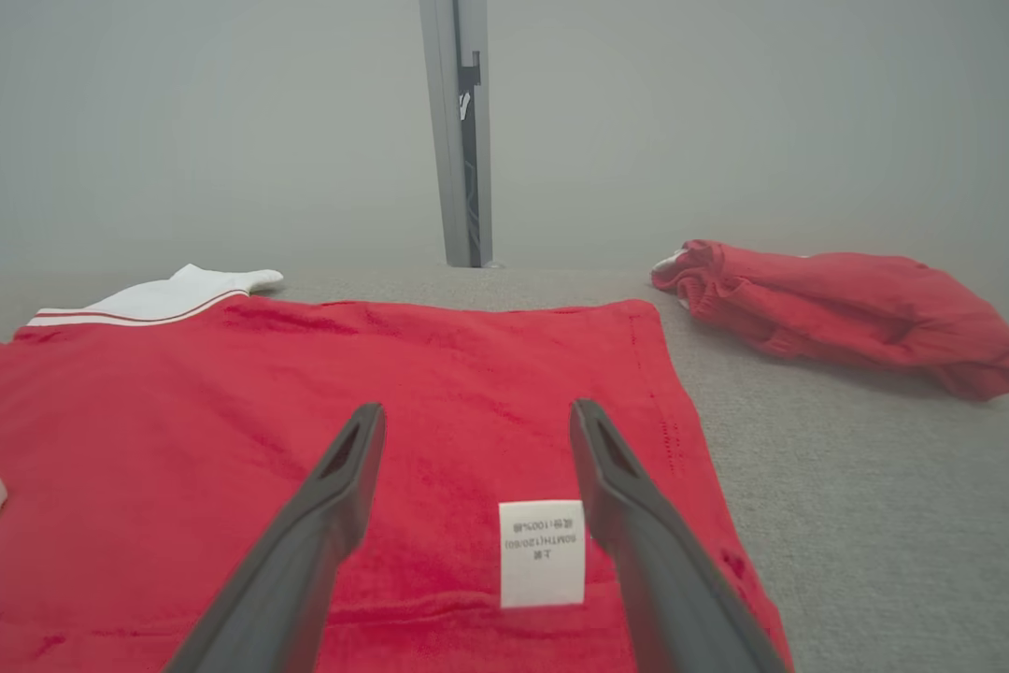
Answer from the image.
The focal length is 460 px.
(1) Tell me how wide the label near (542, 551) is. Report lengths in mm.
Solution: Best guess: 26mm.
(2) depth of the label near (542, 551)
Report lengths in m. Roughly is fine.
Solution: 0.14m or so.
